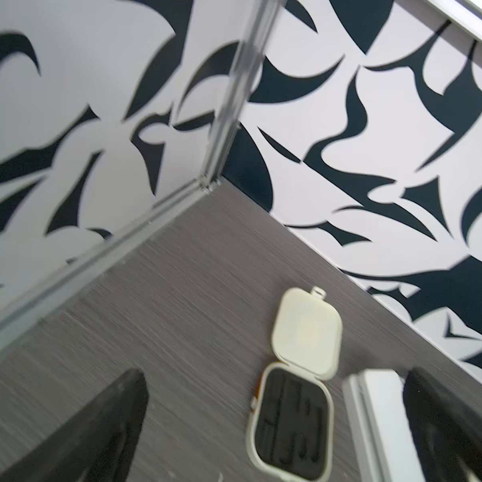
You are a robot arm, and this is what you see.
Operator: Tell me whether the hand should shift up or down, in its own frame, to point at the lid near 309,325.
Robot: down
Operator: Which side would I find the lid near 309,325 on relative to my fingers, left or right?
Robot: right
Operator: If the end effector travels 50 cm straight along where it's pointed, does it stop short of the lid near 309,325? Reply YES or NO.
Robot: NO
